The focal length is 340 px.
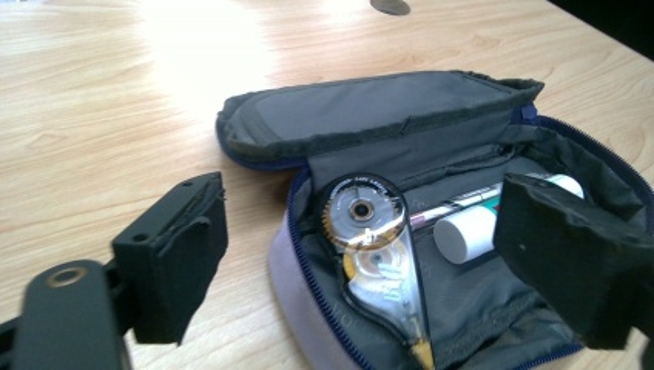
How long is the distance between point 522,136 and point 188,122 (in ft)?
0.78

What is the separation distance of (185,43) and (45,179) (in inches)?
6.39

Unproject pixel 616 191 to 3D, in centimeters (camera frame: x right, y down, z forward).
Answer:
(18.1, 0.4, 20.8)

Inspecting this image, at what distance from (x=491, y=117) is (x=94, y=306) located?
23.0cm

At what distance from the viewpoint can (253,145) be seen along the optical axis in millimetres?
173

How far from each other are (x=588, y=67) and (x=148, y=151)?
0.45 metres

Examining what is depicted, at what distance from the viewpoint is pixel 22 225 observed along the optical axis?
17.6 centimetres

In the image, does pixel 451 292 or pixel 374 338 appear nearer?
pixel 374 338

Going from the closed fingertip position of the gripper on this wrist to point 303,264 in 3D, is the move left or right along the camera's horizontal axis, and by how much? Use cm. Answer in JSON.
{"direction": "left", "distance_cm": 2.0}

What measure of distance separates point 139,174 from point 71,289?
163 millimetres

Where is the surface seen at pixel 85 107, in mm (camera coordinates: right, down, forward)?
(-169, -55, 232)

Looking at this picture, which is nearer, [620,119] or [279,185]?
[279,185]

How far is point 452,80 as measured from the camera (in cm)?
26.1

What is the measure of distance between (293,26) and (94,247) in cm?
26.6

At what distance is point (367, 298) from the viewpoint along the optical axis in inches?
5.90

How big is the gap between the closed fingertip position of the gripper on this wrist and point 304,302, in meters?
0.06

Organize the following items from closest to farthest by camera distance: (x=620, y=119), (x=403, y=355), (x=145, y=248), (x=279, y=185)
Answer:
1. (x=145, y=248)
2. (x=403, y=355)
3. (x=279, y=185)
4. (x=620, y=119)

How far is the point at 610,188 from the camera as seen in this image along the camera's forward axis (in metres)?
0.21

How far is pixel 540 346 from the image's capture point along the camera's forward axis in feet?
0.46

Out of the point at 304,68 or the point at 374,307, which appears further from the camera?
the point at 304,68

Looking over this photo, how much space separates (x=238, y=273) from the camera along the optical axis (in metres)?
0.18

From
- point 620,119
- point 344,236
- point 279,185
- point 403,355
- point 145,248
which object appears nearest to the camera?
point 145,248

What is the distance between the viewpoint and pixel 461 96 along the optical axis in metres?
0.23

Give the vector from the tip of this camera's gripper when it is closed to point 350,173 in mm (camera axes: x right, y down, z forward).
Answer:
(4, -9, 80)

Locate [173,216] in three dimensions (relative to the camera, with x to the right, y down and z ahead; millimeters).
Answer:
(-34, 7, 74)

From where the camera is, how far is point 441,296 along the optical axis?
0.17 metres

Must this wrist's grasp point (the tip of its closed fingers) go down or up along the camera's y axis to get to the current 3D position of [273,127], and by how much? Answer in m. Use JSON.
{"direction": "up", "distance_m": 0.035}
